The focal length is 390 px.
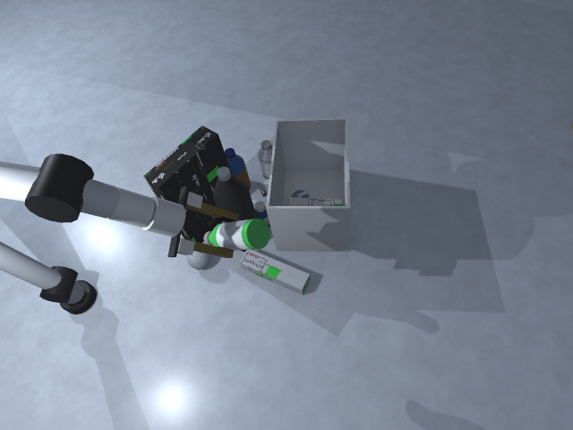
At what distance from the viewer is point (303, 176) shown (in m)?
1.239

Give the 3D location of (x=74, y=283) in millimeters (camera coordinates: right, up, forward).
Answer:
(-554, -179, 1008)

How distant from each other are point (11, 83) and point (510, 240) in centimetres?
202.7

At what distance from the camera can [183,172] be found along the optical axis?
0.930 m

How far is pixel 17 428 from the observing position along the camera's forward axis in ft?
3.007

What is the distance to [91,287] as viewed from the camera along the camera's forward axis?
1072mm

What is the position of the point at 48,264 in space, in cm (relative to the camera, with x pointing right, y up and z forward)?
(-71.5, -14.9, 115.8)

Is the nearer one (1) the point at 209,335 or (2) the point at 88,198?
(2) the point at 88,198

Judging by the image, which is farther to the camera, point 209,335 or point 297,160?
point 297,160

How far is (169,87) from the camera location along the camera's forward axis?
156.1 cm

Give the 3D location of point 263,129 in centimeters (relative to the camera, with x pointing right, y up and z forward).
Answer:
(-8.2, 30.6, 137.8)

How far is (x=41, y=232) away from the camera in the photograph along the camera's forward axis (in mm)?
1226

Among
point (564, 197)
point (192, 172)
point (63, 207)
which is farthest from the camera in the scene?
point (564, 197)

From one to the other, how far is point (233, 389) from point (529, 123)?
1.227 meters

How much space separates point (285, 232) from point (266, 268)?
11.2 centimetres

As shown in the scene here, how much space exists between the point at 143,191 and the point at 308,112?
2.098 feet

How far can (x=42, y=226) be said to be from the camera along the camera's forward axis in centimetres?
123.9

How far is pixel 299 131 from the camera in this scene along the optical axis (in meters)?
1.106

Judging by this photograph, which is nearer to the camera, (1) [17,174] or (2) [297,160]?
(1) [17,174]

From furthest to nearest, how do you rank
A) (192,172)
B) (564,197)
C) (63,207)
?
1. (564,197)
2. (192,172)
3. (63,207)

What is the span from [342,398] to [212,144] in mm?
678

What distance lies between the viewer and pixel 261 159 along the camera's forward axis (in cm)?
117.5

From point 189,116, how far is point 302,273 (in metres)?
0.794
